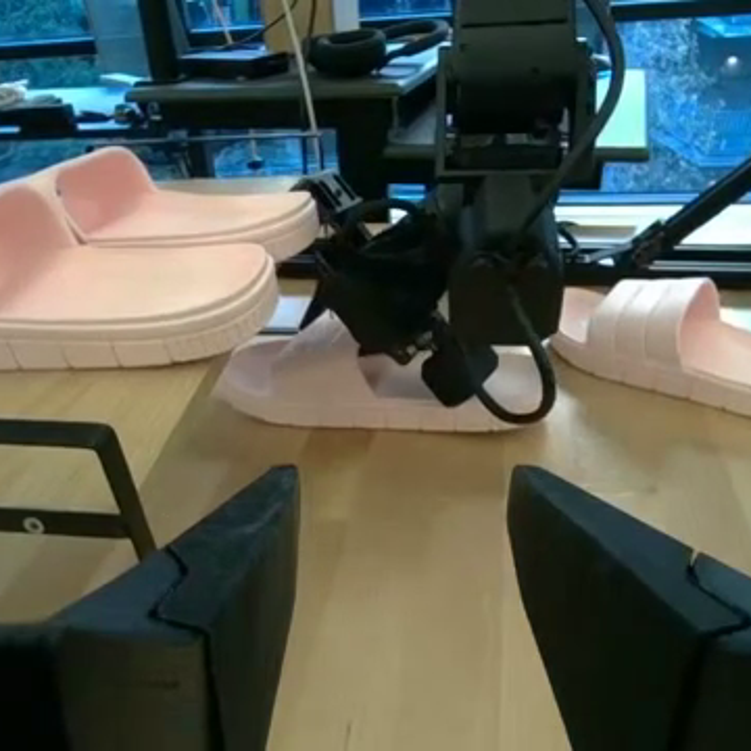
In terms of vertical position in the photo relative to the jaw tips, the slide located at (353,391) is further up.
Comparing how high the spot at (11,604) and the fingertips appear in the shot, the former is lower.
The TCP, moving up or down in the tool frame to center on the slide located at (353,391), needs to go 0.124 metres down.
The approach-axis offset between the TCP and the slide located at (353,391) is 0.379 metres.
